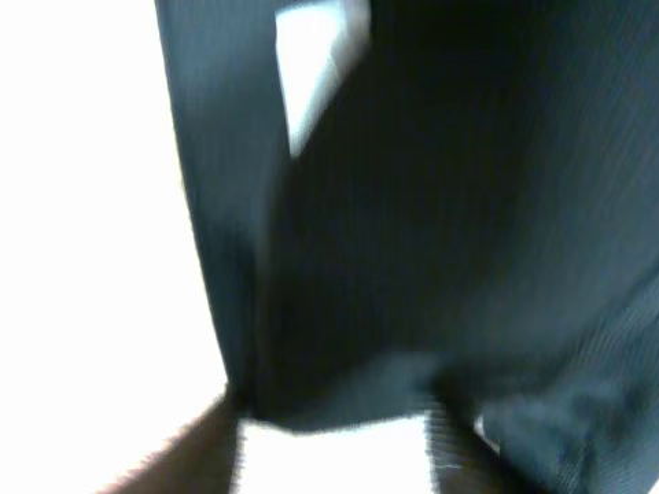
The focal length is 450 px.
how far is it pixel (69, 467) to pixel (206, 36)
[centimetres] -> 23.3 cm
Need the closer of pixel (206, 36) and pixel (69, 467) to the camera. -> pixel (206, 36)
Looking at this photo, what's the depth of pixel (106, 260) in centimetres? -> 17.5 cm
Which one's nearer, pixel (254, 225) or pixel (210, 372)? -> pixel (254, 225)
How far into the scene is pixel (376, 456), counting from the camera in centimetres? -> 19.3 cm
How far off is pixel (106, 260) from pixel (376, 456) in centimetres? -> 14.0 cm
How far is pixel (100, 129) from where the picture was taken in centimetres? -> 15.4 cm
